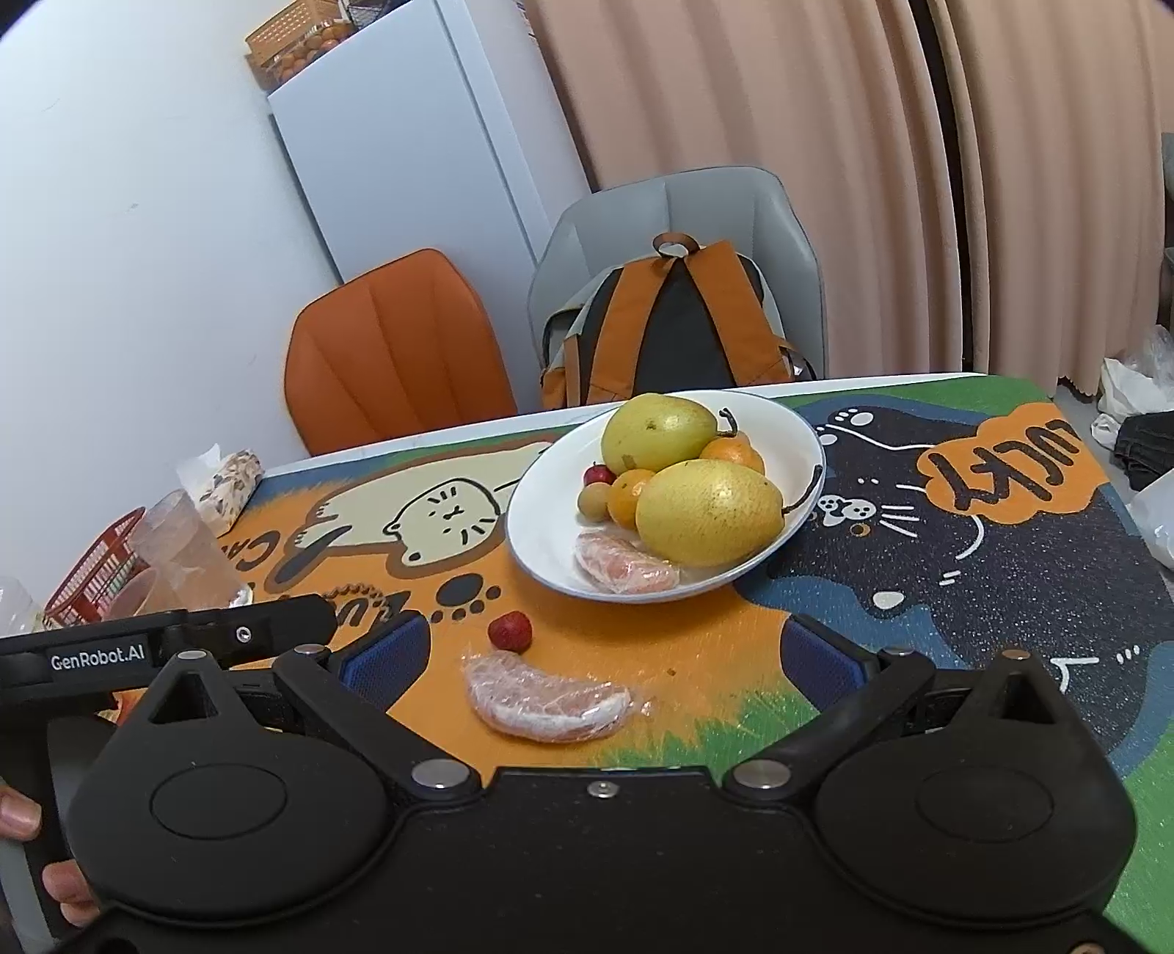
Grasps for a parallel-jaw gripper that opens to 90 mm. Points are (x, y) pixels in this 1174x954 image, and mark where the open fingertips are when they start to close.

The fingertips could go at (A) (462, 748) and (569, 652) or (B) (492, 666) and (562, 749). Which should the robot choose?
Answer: A

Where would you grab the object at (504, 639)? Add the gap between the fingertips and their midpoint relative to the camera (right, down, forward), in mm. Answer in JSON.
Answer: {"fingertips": [[483, 746], [568, 666]], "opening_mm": 66, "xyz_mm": [-41, 119, 274]}

